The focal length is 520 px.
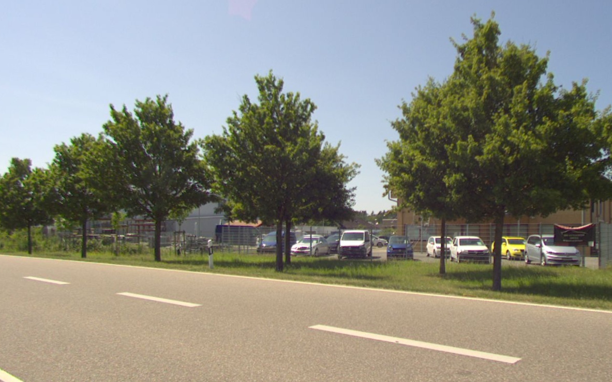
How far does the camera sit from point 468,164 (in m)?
13.2

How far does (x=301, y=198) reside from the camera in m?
21.5

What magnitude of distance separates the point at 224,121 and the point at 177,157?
6.88 m

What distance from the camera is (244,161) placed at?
20696mm

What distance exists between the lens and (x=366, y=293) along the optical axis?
10.8 m

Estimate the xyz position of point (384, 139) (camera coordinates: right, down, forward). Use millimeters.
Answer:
(2693, -1690, 17539)

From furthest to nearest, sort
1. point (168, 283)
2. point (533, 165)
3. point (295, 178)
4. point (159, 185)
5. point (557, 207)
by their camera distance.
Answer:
point (159, 185), point (295, 178), point (557, 207), point (168, 283), point (533, 165)

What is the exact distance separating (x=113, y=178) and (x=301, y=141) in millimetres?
10949

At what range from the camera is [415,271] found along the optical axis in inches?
941

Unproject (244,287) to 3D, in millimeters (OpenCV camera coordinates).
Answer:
(-1440, 2222, 12250)

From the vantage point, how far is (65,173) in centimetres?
3587

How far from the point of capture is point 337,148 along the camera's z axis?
30.1m

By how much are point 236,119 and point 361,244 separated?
42.5 feet

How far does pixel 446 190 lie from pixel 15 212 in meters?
38.3

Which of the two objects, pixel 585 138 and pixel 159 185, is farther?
pixel 159 185

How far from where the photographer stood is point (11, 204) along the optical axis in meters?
41.6

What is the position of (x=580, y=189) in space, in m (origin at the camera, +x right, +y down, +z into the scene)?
(6.98, -0.04, 12.66)

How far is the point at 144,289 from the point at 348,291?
4871 mm

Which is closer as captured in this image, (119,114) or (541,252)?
(541,252)

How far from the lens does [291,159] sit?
66.7 ft

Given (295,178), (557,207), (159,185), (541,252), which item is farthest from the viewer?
(159,185)

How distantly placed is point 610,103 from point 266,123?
480 inches

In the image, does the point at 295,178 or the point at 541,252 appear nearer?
the point at 295,178
